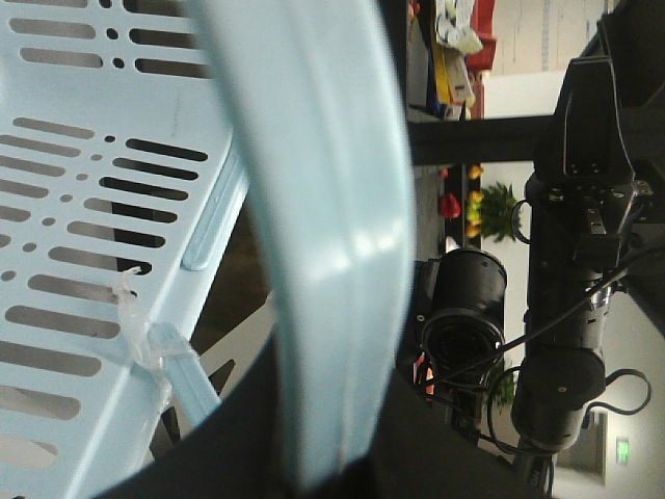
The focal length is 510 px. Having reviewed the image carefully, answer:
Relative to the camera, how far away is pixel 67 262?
254 mm

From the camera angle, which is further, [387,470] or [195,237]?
[195,237]

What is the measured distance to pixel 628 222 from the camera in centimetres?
32.5

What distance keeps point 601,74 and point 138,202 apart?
270mm

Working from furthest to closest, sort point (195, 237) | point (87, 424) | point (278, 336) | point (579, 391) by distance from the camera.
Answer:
point (579, 391), point (195, 237), point (87, 424), point (278, 336)

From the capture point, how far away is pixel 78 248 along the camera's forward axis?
0.853ft

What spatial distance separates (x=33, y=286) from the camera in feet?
0.798

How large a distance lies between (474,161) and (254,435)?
70.8 cm

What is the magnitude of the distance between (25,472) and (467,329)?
1.085 ft

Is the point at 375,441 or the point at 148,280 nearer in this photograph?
the point at 375,441

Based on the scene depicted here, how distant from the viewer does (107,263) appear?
256 mm

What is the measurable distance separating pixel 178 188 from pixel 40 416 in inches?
5.21

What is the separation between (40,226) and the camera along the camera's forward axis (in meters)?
0.267

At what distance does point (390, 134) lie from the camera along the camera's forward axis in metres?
0.062

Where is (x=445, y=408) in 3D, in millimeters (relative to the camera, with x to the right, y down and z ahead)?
(110, 157, 452)

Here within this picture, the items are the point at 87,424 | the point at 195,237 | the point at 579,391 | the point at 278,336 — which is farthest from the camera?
the point at 579,391

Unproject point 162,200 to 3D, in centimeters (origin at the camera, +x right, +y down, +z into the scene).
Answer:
(-8.6, -1.5, 28.6)

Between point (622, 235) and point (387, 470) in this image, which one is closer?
point (387, 470)

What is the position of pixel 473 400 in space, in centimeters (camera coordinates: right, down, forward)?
(13.3, 14.9, 44.7)

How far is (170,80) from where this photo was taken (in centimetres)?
31.3

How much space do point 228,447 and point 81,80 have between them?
0.303 m

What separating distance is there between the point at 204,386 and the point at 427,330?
28.1 centimetres

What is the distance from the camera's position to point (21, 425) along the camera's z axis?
0.667 feet
